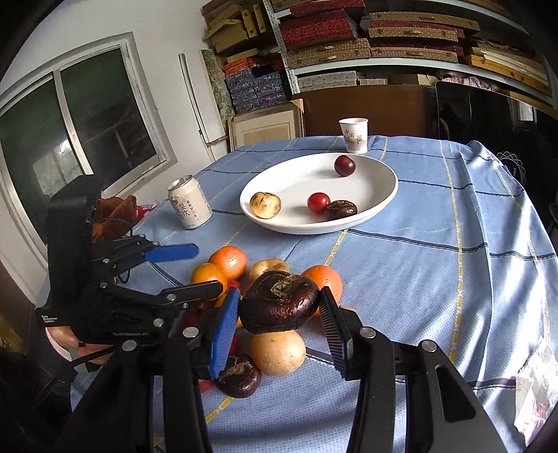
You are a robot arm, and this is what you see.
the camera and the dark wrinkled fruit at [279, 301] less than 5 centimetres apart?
no

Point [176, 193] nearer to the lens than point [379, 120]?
yes

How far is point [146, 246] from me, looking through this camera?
The camera is 19.9 centimetres from point [146, 246].

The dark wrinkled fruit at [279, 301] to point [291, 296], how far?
Estimated: 0.7 centimetres.

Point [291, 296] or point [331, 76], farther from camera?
It's point [331, 76].

